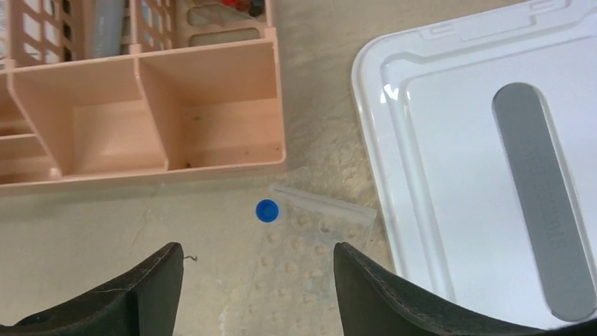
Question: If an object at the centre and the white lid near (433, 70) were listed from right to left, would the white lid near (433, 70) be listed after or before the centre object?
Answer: Before

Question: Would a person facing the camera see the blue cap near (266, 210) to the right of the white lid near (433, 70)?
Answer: Yes

